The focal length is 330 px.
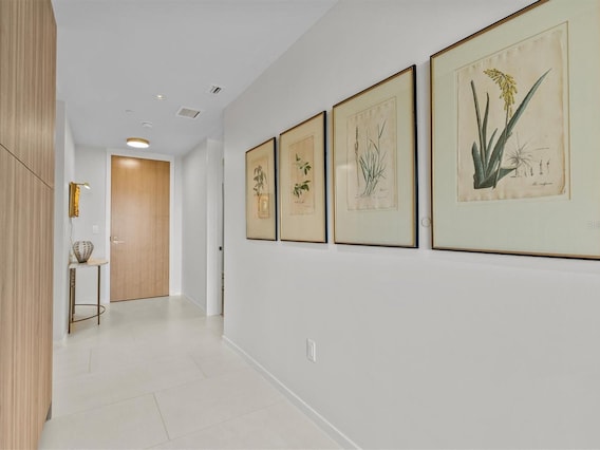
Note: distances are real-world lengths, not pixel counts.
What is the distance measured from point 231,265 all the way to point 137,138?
2455 millimetres

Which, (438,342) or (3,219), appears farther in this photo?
(438,342)

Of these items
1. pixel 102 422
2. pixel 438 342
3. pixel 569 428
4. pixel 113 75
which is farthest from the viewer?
pixel 113 75

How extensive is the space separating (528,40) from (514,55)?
1.9 inches

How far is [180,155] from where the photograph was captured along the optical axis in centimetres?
539

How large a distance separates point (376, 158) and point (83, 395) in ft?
8.07

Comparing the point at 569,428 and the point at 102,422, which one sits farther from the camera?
the point at 102,422

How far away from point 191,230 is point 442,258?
4.27 meters

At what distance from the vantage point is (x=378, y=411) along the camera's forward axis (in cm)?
159

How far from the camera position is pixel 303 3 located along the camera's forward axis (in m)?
1.84

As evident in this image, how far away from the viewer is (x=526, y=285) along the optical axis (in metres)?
1.08

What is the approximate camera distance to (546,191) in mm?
1031

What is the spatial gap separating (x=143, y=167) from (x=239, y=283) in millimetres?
3278

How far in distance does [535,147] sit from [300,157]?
4.35 feet

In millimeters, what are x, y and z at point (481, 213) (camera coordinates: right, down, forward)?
(632, -39, 1188)

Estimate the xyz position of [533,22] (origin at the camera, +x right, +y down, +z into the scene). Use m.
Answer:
(0.72, -0.63, 1.06)

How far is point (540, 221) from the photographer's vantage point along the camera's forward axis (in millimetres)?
1039

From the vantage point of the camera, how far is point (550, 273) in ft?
3.40

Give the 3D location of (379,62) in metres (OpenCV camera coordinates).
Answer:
(0.38, -0.77, 1.59)

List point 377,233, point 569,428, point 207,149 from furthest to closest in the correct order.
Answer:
1. point 207,149
2. point 377,233
3. point 569,428

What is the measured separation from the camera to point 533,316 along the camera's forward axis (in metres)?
1.07

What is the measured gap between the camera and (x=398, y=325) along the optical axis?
4.91 ft

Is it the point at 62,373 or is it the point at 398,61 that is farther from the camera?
the point at 62,373
